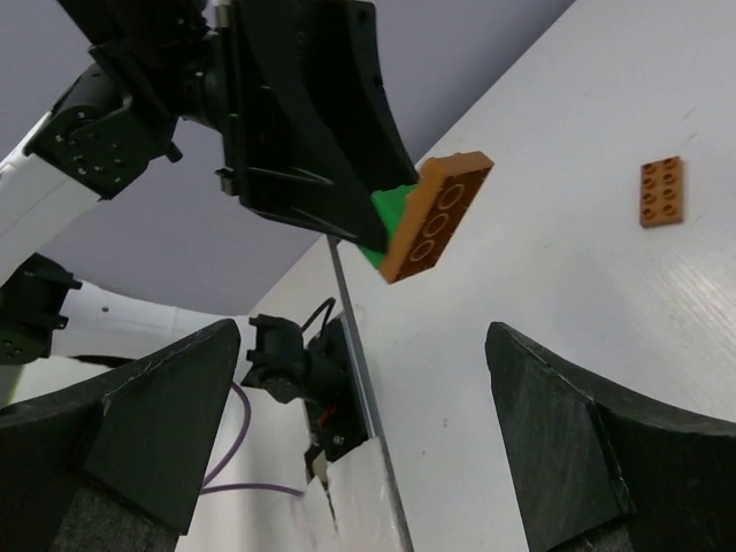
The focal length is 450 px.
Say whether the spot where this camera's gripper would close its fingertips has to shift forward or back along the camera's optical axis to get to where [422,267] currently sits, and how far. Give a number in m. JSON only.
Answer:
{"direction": "forward", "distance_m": 0.063}

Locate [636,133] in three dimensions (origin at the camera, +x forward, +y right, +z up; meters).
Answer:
(0.445, 0.258, 0.139)

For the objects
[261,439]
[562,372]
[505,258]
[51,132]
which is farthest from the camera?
[261,439]

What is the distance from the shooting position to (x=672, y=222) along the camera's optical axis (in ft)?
1.257

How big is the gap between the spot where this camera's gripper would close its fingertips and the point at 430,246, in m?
0.066

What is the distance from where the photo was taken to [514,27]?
642 mm

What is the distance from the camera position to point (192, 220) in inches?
29.24

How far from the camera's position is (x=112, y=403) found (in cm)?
8.0

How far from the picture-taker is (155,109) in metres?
0.274

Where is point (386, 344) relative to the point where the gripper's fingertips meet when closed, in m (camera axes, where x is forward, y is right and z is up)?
(0.438, 0.018, -0.074)

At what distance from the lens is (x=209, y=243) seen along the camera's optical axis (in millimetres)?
780

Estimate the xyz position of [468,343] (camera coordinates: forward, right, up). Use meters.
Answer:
(0.491, 0.099, -0.076)

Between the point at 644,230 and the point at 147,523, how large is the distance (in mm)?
429

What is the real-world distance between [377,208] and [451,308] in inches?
13.65

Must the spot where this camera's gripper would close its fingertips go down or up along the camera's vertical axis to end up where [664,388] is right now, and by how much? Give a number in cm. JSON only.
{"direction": "down", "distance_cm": 6.9}

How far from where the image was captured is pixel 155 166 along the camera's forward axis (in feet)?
2.193

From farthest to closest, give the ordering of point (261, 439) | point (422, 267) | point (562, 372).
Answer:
point (261, 439)
point (422, 267)
point (562, 372)

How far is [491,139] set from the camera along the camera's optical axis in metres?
0.599

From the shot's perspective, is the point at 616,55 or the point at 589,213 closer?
the point at 589,213

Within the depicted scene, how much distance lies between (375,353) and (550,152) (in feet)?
1.074

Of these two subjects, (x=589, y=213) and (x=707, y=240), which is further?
(x=589, y=213)

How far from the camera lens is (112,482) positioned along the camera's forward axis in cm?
7.9

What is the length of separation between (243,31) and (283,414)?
0.609 m

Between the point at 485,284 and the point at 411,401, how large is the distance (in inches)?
6.26

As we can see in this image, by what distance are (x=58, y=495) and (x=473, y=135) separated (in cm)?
63.7

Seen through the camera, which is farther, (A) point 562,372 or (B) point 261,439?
(B) point 261,439

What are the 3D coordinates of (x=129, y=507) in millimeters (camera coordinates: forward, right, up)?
(85, -47, -45)
